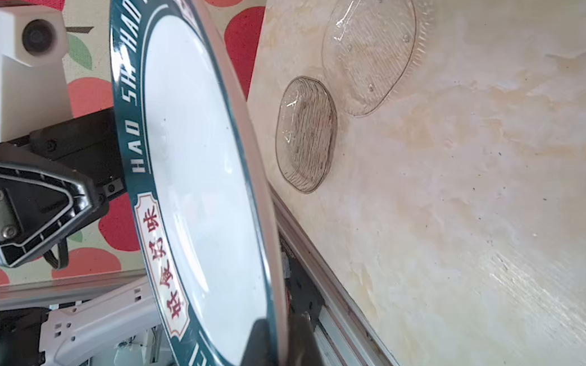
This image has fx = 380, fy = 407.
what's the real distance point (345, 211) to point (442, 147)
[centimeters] 16 cm
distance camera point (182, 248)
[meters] 0.19 m
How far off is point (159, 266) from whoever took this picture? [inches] 8 in
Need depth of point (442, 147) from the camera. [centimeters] 34 cm
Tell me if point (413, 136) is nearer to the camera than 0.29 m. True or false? false
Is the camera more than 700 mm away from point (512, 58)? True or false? false
